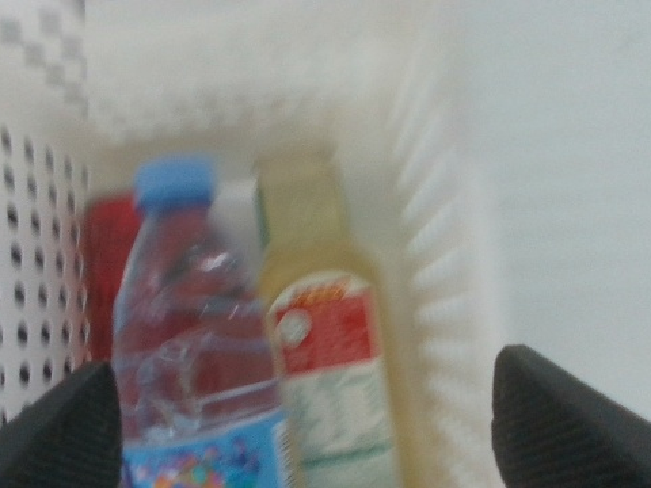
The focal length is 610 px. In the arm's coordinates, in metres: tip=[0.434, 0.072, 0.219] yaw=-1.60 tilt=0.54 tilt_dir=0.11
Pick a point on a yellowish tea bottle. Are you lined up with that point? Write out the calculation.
Yellowish tea bottle: pixel (324, 338)
Spot straight below the gripper: (331, 373)
Offset right in the picture ≈ -0.002 m
Offset up in the picture ≈ 0.015 m
Picture right, in the arm's axes = (cos(yaw), sin(yaw)) = (cos(-1.60), sin(-1.60)) = (-0.029, -1.000)
Picture up, in the arm's axes = (-sin(yaw), cos(yaw)) = (1.000, -0.029)
Move = offset right * picture right + offset up * picture up = -0.002 * (-0.029, -1.000) + 0.015 * (1.000, -0.029) = (0.015, 0.002) m
New position = tip + move = (0.434, 0.072) + (0.015, 0.002) = (0.449, 0.074) m
Distance to move = sqrt(0.015^2 + 0.002^2) = 0.015 m
Lined up (within 0.02 m)? 0.015 < 0.02, so yes
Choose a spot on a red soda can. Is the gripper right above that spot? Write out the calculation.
Red soda can: pixel (109, 251)
Spot straight below the gripper: (331, 373)
Offset right in the picture ≈ -0.102 m
Offset up in the picture ≈ 0.058 m
Picture right, in the arm's axes = (cos(yaw), sin(yaw)) = (cos(-1.60), sin(-1.60)) = (-0.029, -1.000)
Picture up, in the arm's axes = (-sin(yaw), cos(yaw)) = (1.000, -0.029)
Move = offset right * picture right + offset up * picture up = -0.102 * (-0.029, -1.000) + 0.058 * (1.000, -0.029) = (0.061, 0.100) m
New position = tip + move = (0.434, 0.072) + (0.061, 0.100) = (0.495, 0.172) m
Distance to move = sqrt(0.061^2 + 0.100^2) = 0.117 m
Lined up (within 0.02 m)? 0.117 >= 0.02, so no
